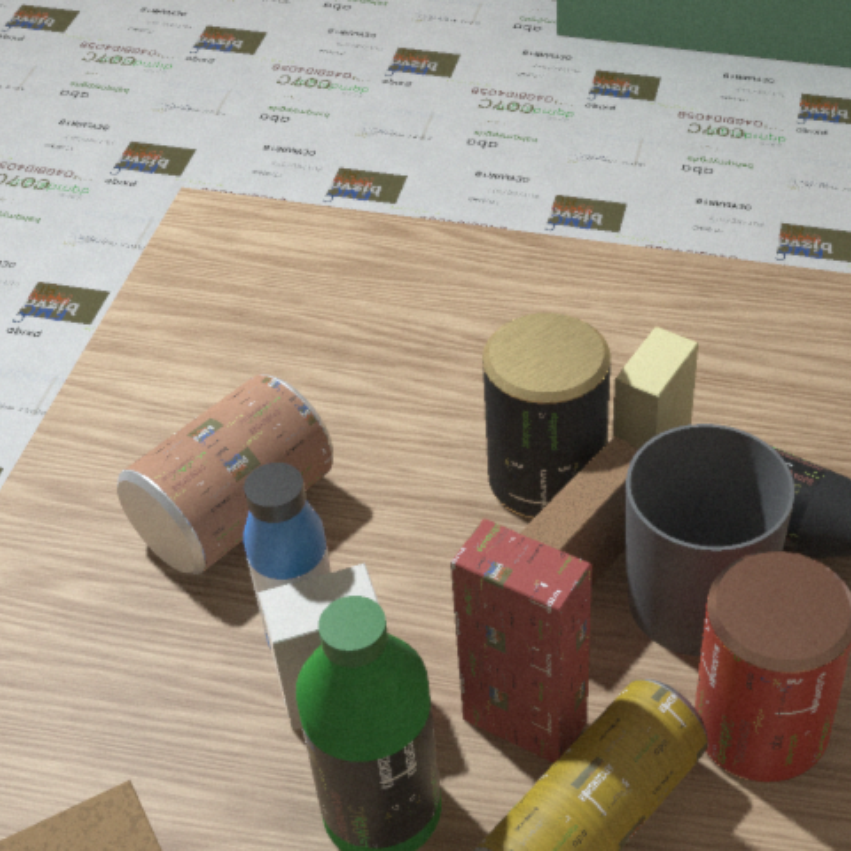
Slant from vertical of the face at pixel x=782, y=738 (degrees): 0
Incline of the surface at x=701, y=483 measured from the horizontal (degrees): 87
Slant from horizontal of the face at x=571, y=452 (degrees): 90
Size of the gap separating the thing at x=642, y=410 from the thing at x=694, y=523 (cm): 4
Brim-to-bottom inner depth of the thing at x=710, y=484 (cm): 9
